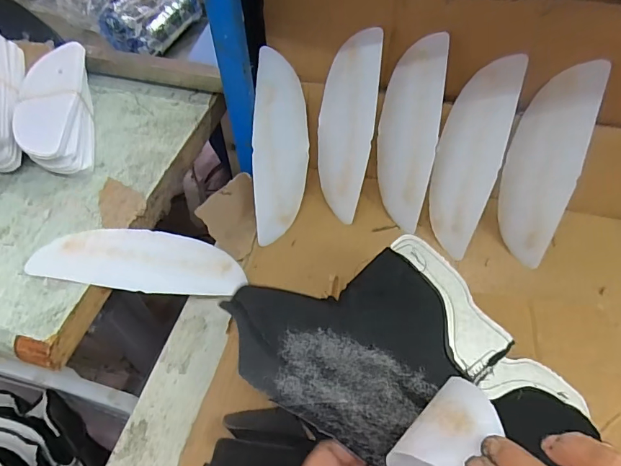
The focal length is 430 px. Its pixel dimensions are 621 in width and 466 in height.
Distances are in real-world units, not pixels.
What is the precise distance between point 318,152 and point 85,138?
300 mm

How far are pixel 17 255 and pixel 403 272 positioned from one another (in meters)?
0.413

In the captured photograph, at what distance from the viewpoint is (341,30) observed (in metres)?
0.450

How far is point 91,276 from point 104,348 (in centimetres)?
75.6

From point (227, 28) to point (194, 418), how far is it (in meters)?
0.374

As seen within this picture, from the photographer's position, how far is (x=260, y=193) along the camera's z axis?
1.663 ft

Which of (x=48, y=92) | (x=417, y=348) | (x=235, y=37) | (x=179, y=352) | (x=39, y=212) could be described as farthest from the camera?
(x=48, y=92)

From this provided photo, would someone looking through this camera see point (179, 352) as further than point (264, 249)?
No

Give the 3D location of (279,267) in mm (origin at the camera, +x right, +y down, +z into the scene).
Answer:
(-36, 41, 509)

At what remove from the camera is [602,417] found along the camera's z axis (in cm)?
39.7

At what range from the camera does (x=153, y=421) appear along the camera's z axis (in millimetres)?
416

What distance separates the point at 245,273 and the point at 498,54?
35.3 centimetres

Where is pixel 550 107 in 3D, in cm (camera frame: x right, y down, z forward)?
(24.4, -12.8, 43.5)

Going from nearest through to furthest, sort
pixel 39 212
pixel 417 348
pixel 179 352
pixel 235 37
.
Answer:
pixel 417 348
pixel 235 37
pixel 179 352
pixel 39 212

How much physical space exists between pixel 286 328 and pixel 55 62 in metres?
0.515

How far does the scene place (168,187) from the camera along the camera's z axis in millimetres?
546

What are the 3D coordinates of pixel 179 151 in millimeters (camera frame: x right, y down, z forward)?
(-173, -107, 565)

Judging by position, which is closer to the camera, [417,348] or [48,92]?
[417,348]

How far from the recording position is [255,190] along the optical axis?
0.503 meters

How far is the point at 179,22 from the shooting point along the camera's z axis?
26.57 inches

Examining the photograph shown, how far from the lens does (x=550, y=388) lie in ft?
1.256

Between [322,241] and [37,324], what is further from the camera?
[322,241]

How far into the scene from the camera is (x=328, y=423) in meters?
0.303
